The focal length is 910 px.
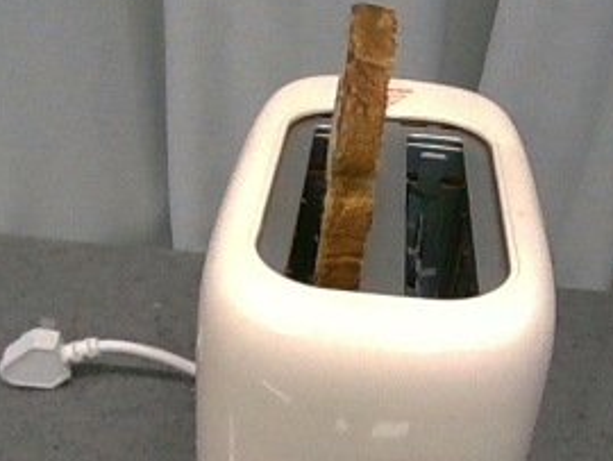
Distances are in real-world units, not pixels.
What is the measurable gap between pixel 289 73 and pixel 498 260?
0.269 meters

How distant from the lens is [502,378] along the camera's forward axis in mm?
295

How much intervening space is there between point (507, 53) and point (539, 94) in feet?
0.112

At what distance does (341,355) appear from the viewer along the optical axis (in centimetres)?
28.9

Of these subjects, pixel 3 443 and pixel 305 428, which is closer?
pixel 305 428

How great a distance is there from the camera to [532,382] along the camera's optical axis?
0.307 metres

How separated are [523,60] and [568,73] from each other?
0.030m

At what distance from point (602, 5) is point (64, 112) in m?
0.335

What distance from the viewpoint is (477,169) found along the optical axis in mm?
393

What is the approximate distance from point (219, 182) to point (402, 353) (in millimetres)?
340

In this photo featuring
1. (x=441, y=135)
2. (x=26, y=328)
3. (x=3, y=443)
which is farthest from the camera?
(x=26, y=328)

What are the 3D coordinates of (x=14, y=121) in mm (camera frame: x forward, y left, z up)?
(609, 191, 70)

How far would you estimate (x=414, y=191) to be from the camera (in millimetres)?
431

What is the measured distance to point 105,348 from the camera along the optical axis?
0.492 meters

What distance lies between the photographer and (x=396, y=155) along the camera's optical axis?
0.402 meters

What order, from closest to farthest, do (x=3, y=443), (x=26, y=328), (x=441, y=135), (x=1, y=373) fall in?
(x=441, y=135), (x=3, y=443), (x=1, y=373), (x=26, y=328)

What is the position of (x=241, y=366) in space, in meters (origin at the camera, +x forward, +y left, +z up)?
(0.302, 0.022, -0.046)

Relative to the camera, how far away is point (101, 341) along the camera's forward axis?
49.4 cm

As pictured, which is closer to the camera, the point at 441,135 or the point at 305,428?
the point at 305,428

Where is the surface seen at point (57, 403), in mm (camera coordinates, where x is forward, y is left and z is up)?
(488, 136, -94)

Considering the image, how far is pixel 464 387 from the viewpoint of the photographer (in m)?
0.292

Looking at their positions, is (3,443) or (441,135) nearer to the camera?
(441,135)

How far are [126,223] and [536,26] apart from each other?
0.985 ft
